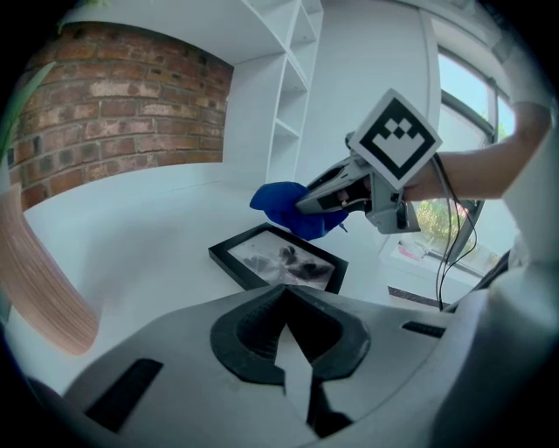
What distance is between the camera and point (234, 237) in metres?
0.180

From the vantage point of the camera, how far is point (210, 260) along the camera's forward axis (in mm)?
151

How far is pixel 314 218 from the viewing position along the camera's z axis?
198 millimetres

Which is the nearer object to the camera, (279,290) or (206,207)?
(279,290)

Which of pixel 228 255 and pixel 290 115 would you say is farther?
pixel 290 115

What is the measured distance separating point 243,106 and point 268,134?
0.541 feet

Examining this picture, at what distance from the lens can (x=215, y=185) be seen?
453 mm

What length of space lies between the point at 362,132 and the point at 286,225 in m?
0.169

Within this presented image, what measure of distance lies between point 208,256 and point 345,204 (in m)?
0.188

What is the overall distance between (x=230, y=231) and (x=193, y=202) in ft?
0.562

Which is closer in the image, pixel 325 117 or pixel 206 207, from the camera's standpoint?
pixel 206 207

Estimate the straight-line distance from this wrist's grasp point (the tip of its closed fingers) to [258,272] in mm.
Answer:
44

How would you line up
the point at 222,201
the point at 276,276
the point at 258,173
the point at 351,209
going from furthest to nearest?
the point at 258,173 → the point at 222,201 → the point at 351,209 → the point at 276,276

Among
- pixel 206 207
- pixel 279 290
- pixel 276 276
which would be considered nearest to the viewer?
pixel 279 290

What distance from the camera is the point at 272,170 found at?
0.686 metres

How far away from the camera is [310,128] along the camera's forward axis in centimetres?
62.6

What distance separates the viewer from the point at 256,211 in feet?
1.008

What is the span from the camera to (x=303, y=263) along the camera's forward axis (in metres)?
0.161

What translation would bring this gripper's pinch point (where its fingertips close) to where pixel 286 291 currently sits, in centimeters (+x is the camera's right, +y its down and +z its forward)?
(-0.4, 0.2, -1.2)

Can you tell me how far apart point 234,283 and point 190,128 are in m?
0.585

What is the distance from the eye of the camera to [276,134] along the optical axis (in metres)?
0.575

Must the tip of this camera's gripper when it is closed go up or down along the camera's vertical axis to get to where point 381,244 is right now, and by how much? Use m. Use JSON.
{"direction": "down", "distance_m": 0.083}

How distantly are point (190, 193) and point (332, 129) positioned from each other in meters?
0.737

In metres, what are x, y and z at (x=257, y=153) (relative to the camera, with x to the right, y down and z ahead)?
(-0.087, -0.242, 0.425)

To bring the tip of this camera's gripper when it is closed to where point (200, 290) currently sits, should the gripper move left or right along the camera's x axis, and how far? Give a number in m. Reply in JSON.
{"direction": "left", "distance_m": 0.091}

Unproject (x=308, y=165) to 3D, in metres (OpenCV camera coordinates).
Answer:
(0.146, -0.312, 0.681)

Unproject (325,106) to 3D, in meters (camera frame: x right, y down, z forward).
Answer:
(0.241, -0.650, 0.573)
